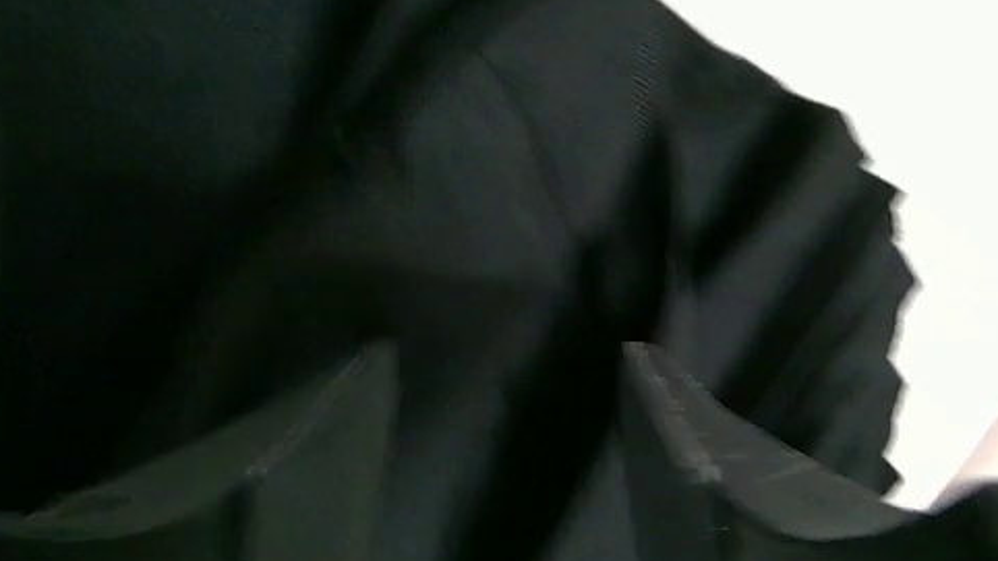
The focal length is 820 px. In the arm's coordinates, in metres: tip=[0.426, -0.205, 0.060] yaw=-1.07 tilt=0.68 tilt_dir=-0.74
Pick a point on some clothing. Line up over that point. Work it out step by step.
Clothing: pixel (303, 135)
Spot straight below the gripper: (405, 254)
Offset right in the image ≈ -0.014 m
Offset up in the image ≈ 0.029 m
Image right, in the arm's axes = (cos(yaw), sin(yaw)) = (cos(-1.07), sin(-1.07)) = (0.480, -0.877)
Image up, in the arm's axes = (-sin(yaw), cos(yaw)) = (0.877, 0.480)
Move = offset right · image right + offset up · image up = -0.014 · (0.480, -0.877) + 0.029 · (0.877, 0.480) = (0.019, 0.026) m
New position = tip + move = (0.426, -0.205) + (0.019, 0.026) = (0.445, -0.179) m
Length of the move = √(0.019² + 0.026²) = 0.032 m
Already lined up (within 0.02 m)? 0.032 ≥ 0.02, so no
